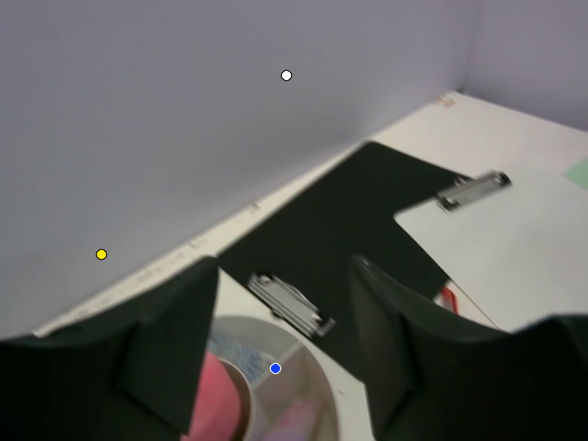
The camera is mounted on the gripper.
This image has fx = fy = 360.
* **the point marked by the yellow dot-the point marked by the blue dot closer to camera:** point marked by the blue dot
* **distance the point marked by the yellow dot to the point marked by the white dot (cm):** 28.4
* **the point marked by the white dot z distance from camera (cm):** 41.6
